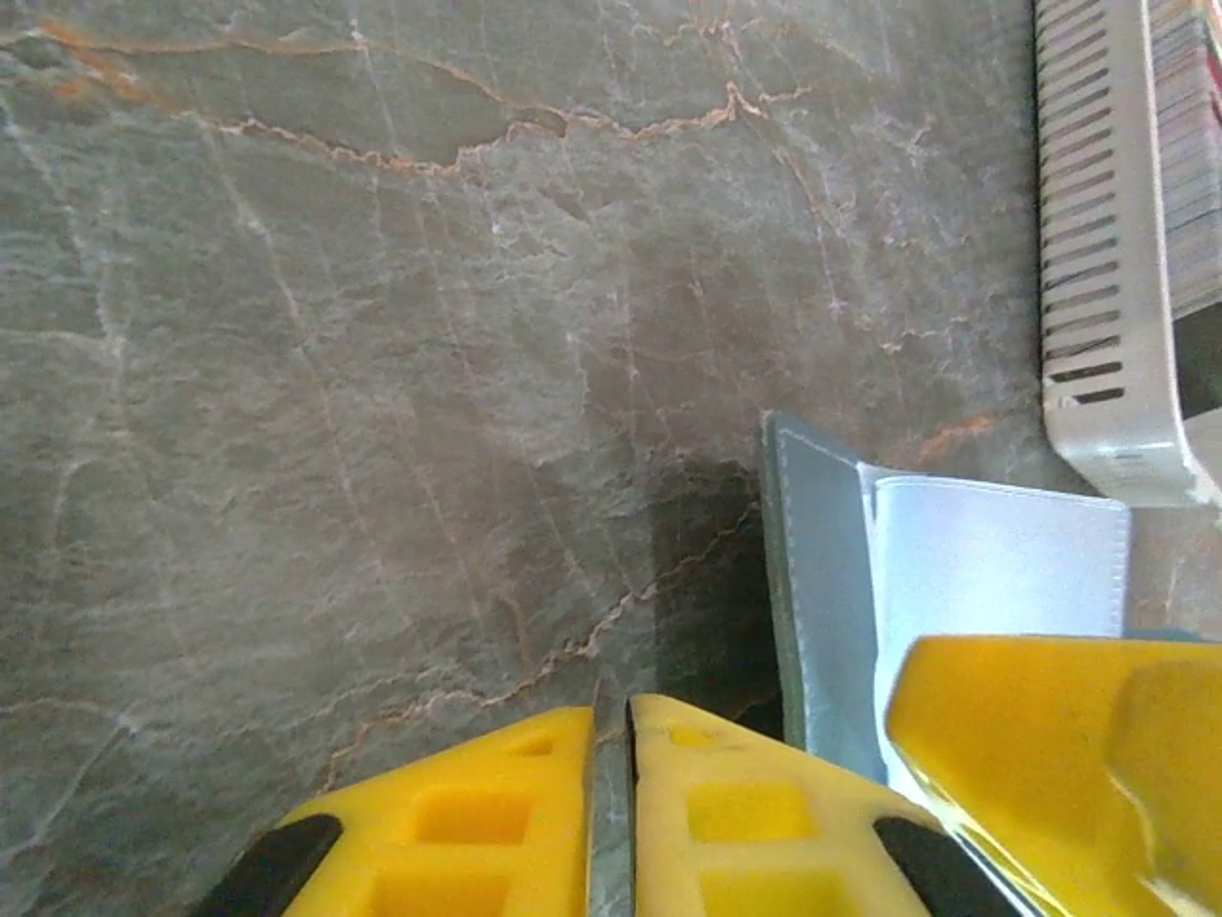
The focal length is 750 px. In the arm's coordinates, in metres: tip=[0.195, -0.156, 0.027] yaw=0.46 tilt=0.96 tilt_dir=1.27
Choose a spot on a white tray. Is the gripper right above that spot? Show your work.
White tray: pixel (1108, 230)
Where the gripper would land: (519, 721)
Offset right in the image ≈ 0.229 m
Offset up in the image ≈ 0.142 m
Image right, in the arm's axes = (cos(yaw), sin(yaw)) = (cos(0.46), sin(0.46)) = (0.896, 0.444)
Image up, in the arm's axes = (-sin(yaw), cos(yaw)) = (-0.444, 0.896)
Move = offset right × image right + offset up × image up = 0.229 × (0.896, 0.444) + 0.142 × (-0.444, 0.896) = (0.142, 0.229) m
Goal = tip + move = (0.195, -0.156) + (0.142, 0.229) = (0.337, 0.073) m
Distance to move = √(0.142² + 0.229²) = 0.269 m
Lined up (within 0.02 m)? 0.269 ≥ 0.02, so no
